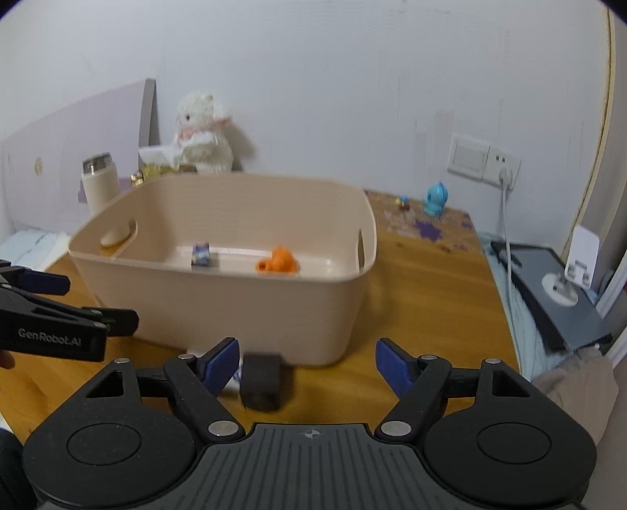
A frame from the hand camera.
Point (257,254) lies at roughly 41.1 cm from the camera.
Point (346,94) sits 54.7 cm from the camera.
Point (122,209) is at a depth of 30.1 cm.
The distance from the camera to point (515,91) is 42.5 cm.
The Euclidean distance from point (509,338) to point (346,94) measures 56.0 cm.
Comparing point (354,288) with point (559,237), the object at greater depth is point (559,237).
